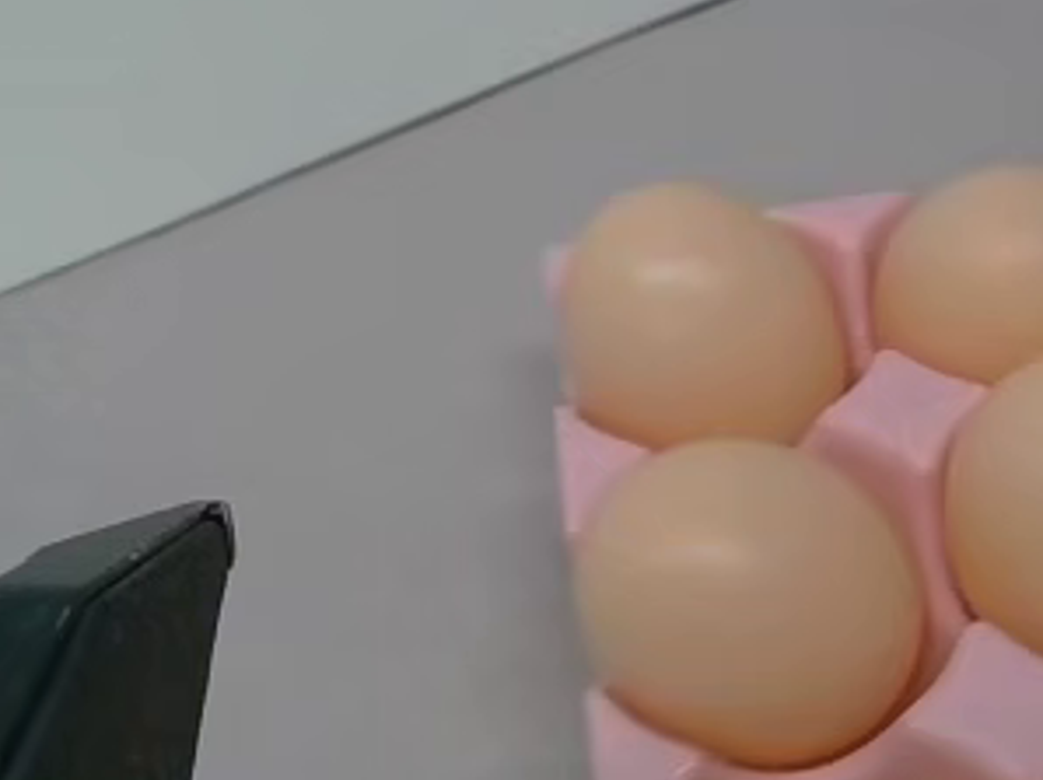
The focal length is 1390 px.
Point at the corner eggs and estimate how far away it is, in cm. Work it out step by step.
Position in the image: (747, 599)
Edge pixels: (579, 605), (925, 605)
Size in pixels = 925 - 579 = 346 px
True size ~ 4.0 cm
Distance = focal length * true size / size in pixels = 1390 * 4.0 / 346 = 16.1 cm
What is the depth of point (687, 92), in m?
0.27
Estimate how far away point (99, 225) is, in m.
0.26
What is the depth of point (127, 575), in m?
0.08
